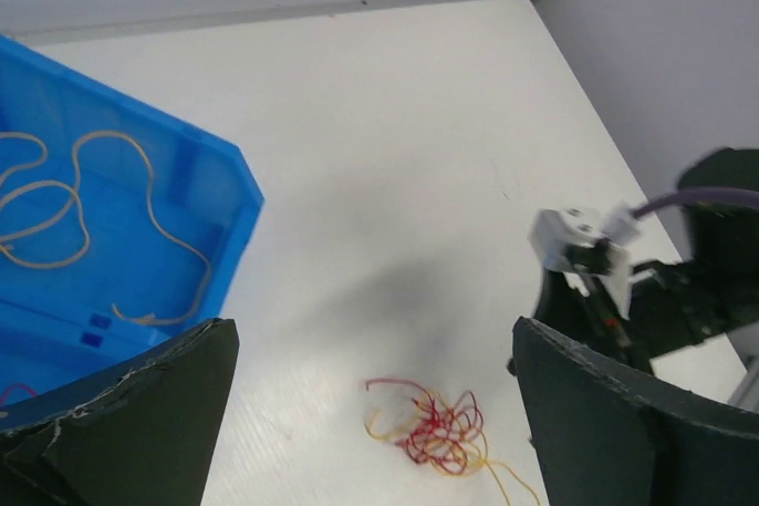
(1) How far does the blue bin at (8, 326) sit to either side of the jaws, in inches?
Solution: left: 7.4 inches
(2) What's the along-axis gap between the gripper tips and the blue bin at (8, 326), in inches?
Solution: 2.0 inches
